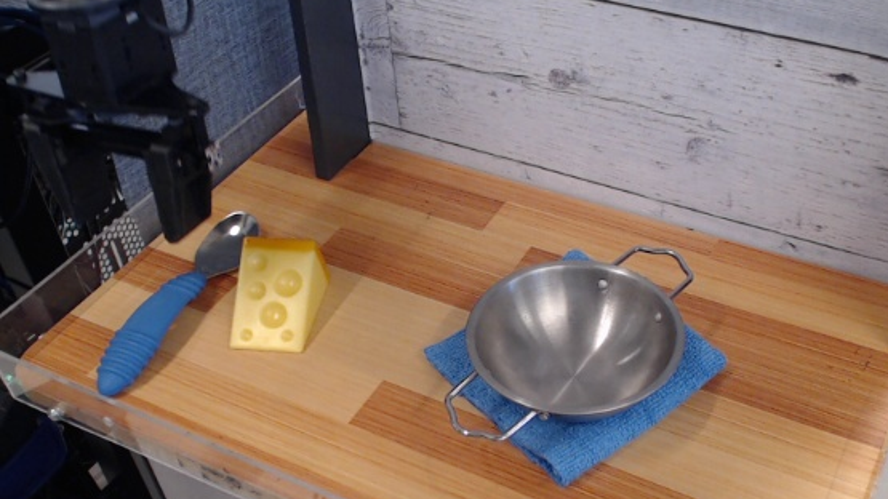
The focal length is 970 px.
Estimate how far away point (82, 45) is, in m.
0.40
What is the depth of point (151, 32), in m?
0.43
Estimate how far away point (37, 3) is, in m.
0.39
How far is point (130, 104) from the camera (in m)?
0.41
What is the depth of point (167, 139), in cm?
42.0
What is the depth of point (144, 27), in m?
0.42
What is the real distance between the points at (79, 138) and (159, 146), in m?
0.05
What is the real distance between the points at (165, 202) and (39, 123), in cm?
6.7
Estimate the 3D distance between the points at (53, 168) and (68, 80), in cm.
4.9
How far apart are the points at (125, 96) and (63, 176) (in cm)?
5.9
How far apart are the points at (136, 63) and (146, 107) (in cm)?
2.4
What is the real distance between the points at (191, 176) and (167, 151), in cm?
1.9
